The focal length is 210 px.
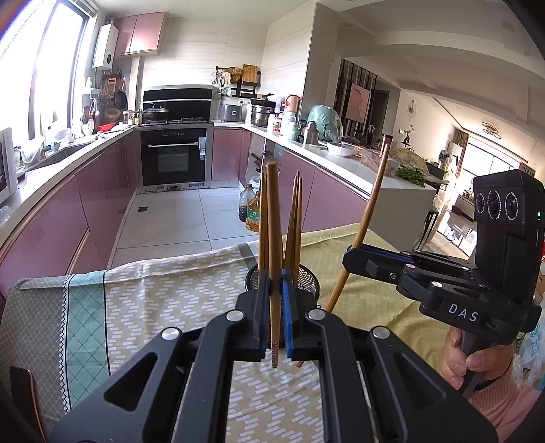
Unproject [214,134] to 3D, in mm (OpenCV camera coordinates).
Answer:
(-649, -948, 2107)

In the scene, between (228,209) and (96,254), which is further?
(228,209)

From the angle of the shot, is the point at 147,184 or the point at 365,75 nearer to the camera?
the point at 147,184

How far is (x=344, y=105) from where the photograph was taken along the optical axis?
3.090m

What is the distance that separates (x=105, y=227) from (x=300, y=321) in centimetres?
149.3

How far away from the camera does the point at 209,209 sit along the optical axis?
2.009 meters

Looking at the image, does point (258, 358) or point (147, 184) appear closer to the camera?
point (258, 358)

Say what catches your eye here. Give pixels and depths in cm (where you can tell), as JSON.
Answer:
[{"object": "black mesh holder", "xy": [307, 283]}, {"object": "wooden chopstick", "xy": [273, 222], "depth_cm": 11.6}, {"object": "tilted chopstick", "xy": [373, 201]}]

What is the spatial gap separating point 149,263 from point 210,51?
111.78 inches

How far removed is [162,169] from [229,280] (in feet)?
7.179

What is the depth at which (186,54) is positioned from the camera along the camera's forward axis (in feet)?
6.059

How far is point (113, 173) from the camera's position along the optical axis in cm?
124.1

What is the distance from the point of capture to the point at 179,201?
207.1 cm

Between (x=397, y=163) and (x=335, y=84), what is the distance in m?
2.748

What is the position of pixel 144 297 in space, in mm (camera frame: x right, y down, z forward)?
(-204, 122, 270)

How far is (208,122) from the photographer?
2.063 m

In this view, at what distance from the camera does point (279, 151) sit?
1536 mm

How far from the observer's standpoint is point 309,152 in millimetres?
1080
